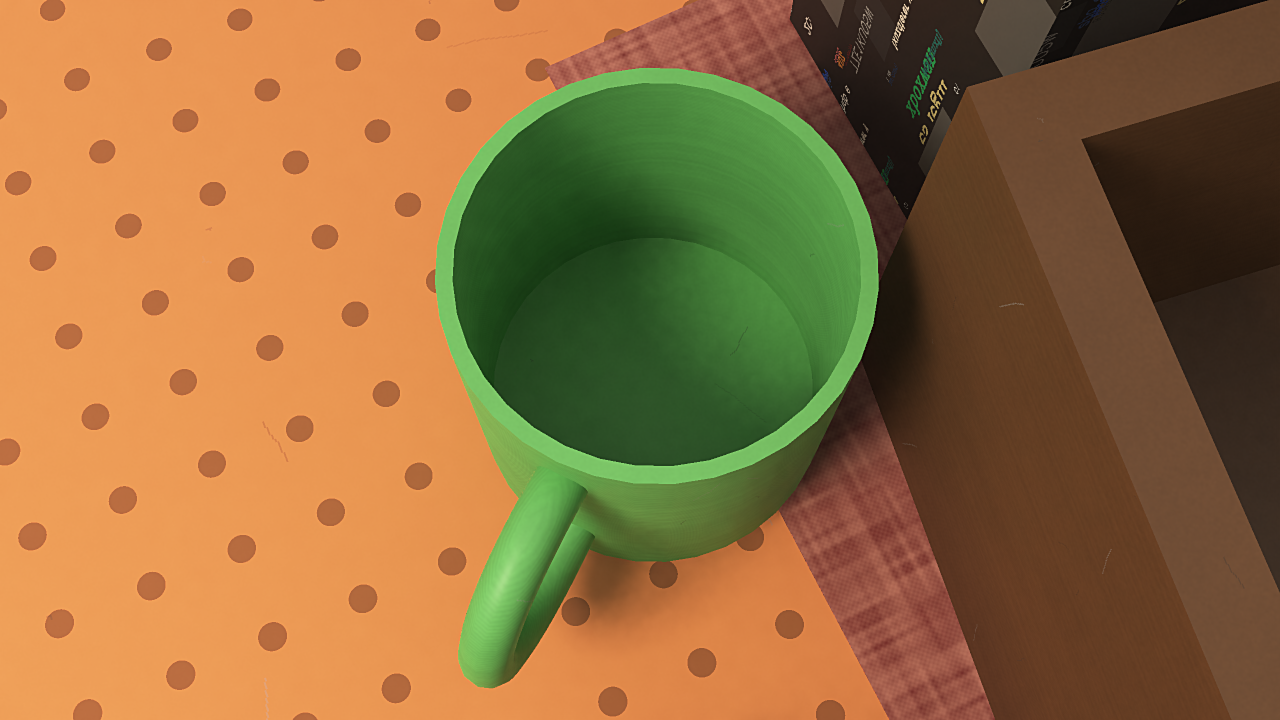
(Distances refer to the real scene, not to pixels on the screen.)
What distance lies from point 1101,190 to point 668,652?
0.144 m

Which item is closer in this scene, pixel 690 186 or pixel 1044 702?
pixel 1044 702

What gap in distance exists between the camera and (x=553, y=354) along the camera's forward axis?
1.068ft

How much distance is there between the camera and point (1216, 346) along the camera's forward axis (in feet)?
1.073

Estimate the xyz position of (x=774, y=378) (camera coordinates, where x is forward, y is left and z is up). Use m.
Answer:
(0.324, -0.029, -0.004)

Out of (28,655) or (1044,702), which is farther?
(28,655)

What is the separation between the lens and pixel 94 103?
34.8cm

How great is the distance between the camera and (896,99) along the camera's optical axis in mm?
312

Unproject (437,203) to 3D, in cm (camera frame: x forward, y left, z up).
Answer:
(34.1, 4.7, 3.6)

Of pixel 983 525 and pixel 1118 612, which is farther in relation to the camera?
pixel 983 525

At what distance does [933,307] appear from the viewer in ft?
0.867

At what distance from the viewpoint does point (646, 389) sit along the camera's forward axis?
323 millimetres

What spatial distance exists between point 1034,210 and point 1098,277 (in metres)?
0.013

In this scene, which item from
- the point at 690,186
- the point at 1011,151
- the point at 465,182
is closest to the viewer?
the point at 1011,151

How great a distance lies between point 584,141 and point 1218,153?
11.2 cm

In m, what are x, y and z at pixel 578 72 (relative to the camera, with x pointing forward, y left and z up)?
(0.350, 0.015, 0.068)

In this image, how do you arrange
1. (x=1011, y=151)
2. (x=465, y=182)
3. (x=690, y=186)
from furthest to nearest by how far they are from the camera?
(x=690, y=186)
(x=465, y=182)
(x=1011, y=151)

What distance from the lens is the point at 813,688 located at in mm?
309

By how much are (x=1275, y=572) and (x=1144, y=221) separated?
3.74 inches

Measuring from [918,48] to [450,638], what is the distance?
15.4 cm

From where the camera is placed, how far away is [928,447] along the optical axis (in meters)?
0.295

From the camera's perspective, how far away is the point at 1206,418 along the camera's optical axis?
322 mm

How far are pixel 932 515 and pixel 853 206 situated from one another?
82mm
